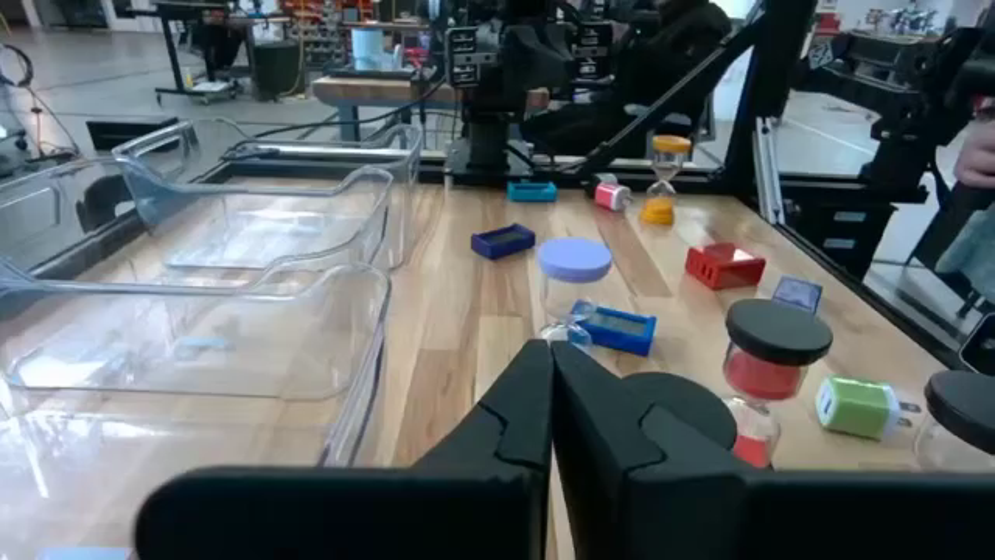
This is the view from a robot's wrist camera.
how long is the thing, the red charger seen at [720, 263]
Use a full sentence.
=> Taking its longest dimension, the red charger seen at [720, 263] measures about 7.0 cm.
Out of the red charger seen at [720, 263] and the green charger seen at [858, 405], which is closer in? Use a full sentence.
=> Of the red charger seen at [720, 263] and the green charger seen at [858, 405], the shallower in depth is the green charger.
